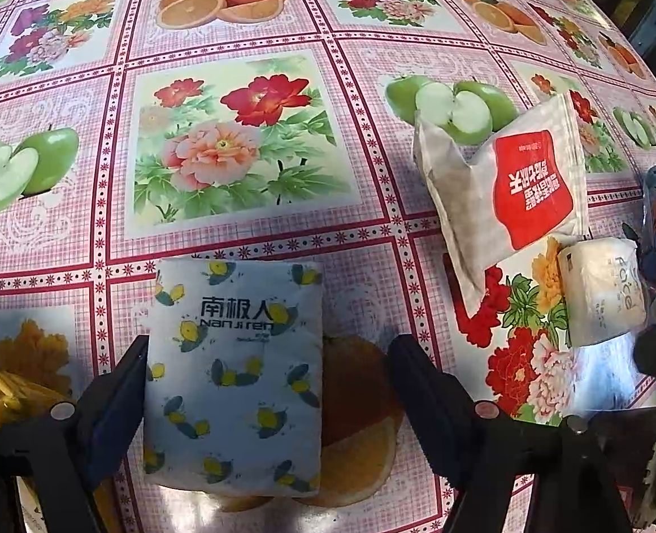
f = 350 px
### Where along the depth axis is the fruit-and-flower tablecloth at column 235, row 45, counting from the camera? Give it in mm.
163 millimeters

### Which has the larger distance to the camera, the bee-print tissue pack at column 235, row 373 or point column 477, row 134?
Point column 477, row 134

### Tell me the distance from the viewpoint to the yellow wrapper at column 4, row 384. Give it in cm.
6.3 centimeters

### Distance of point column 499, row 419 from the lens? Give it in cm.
7.6 centimeters

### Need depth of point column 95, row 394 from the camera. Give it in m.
0.073 meters

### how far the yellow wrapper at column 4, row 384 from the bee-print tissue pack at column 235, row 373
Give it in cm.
7.2 centimeters

